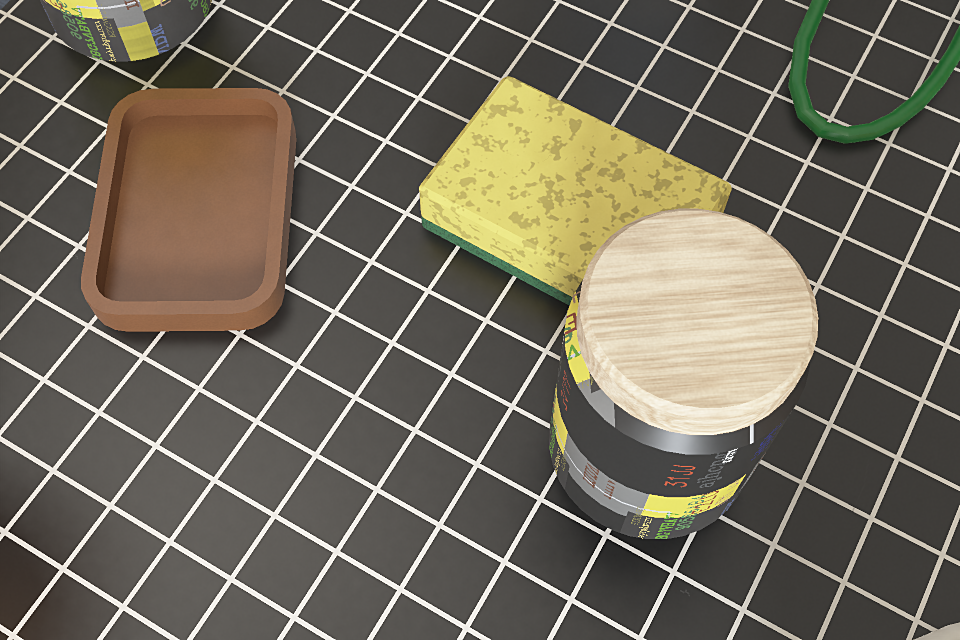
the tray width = 0.072 metres.
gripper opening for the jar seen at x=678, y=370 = 0.064 metres.
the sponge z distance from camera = 0.403 metres.
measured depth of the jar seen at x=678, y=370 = 0.285 metres.
